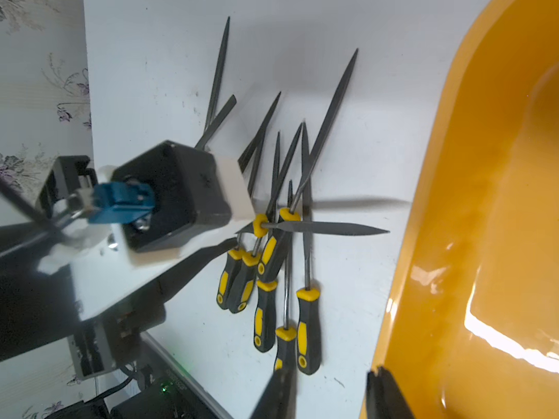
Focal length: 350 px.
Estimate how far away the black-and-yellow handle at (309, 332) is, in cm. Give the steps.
Physical size: about 6.1 cm
Edge pixels: (309, 289), (309, 374)
Size in the image = 374 - 289 = 85 px
Distance from the camera = focal length * physical size / size in the image = 350 * 6.1 / 85 = 25.1 cm
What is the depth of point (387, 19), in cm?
20.3
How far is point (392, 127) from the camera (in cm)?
20.9
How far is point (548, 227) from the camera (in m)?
0.161
